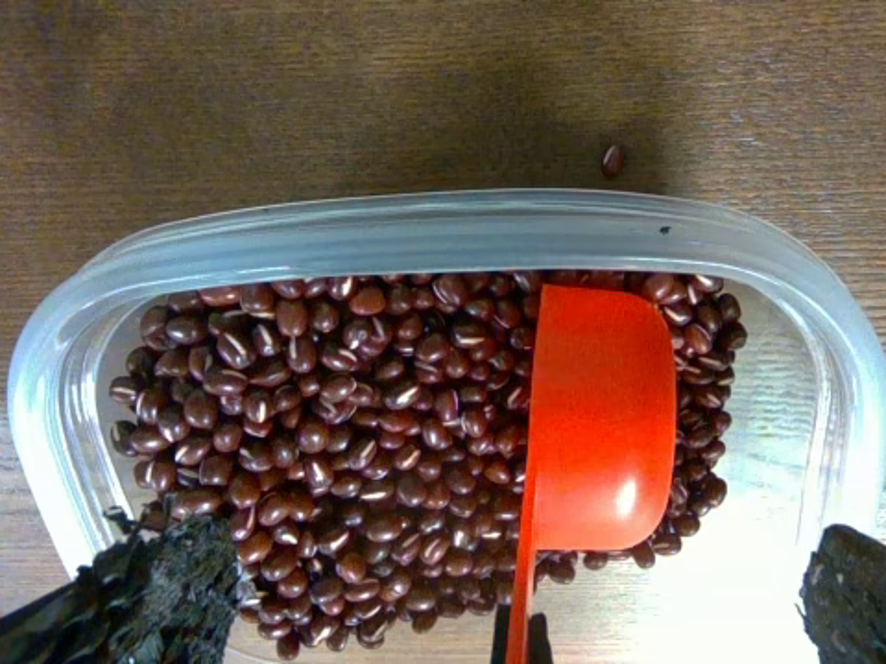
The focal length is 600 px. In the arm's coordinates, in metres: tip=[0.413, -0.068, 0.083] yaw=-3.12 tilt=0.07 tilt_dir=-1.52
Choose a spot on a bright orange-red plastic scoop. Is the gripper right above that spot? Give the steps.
Bright orange-red plastic scoop: pixel (602, 371)
Spot straight below the gripper: (530, 484)
Offset right in the image: about 0.013 m
Offset up in the image: about 0.019 m
Image right, in the arm's axes = (cos(yaw), sin(yaw)) = (cos(-3.12), sin(-3.12)) = (-1.000, -0.022)
Image up, in the arm's axes = (-sin(yaw), cos(yaw)) = (0.022, -1.000)
Move = offset right * image right + offset up * image up = 0.013 * (-1.000, -0.022) + 0.019 * (0.022, -1.000) = (-0.013, -0.019) m
New position = tip + move = (0.413, -0.068) + (-0.013, -0.019) = (0.400, -0.087) m
Length of the move = sqrt((-0.013)^2 + (-0.019)^2) = 0.023 m
Lined up (within 0.02 m)? 0.023 >= 0.02, so no
